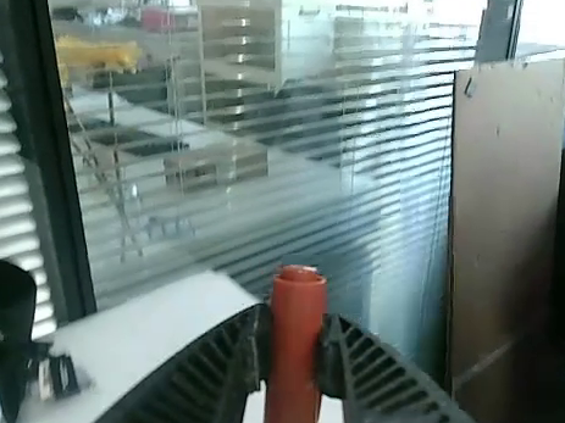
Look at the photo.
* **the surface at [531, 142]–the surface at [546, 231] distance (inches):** 10.6
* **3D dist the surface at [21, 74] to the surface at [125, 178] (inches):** 6.3
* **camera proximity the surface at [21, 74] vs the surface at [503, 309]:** surface at [21, 74]
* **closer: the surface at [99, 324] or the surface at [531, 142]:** surface at [99, 324]
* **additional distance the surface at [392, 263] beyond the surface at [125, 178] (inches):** 15.6
